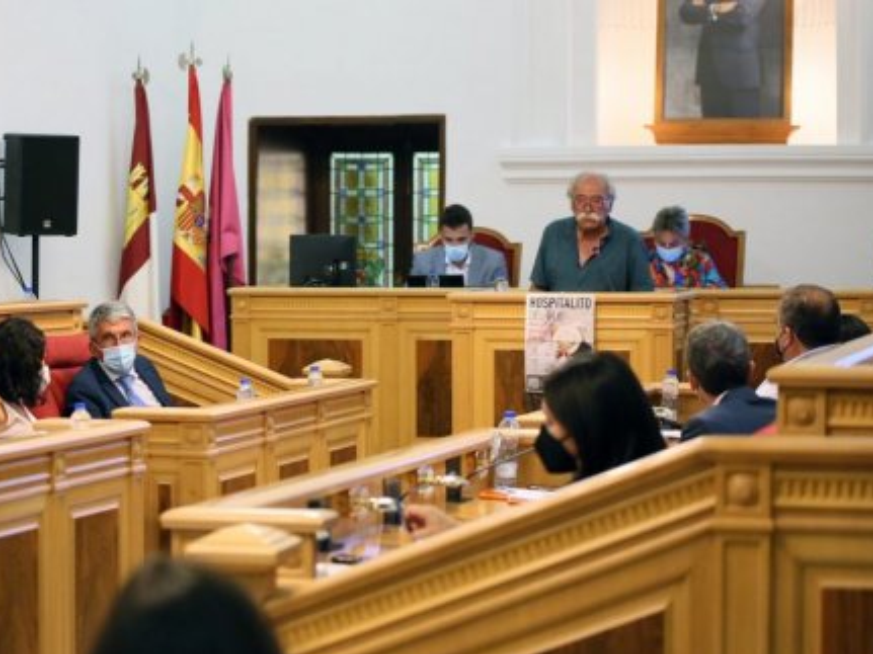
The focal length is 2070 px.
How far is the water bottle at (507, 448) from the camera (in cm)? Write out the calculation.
Edges: (508, 409), (503, 487)
Real size: about 24.3 cm
Size in the image = sqrt((508 - 503)^2 + (487 - 409)^2) = 78 px
Distance from the camera = focal length * real size / size in the image = 2070 * 24.3 / 78 = 644.9 cm
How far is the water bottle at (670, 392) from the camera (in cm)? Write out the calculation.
Edges: (669, 369), (669, 423)
Real size: about 21.4 cm
Size in the image = 423 - 369 = 54 px
Distance from the camera = focal length * real size / size in the image = 2070 * 21.4 / 54 = 820.3 cm
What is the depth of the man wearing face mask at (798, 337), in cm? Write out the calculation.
Edges: (804, 284), (774, 399)
Real size: about 39.7 cm
Size in the image = sqrt((804 - 774)^2 + (399 - 284)^2) = 119 px
Distance from the camera = focal length * real size / size in the image = 2070 * 39.7 / 119 = 690.6 cm
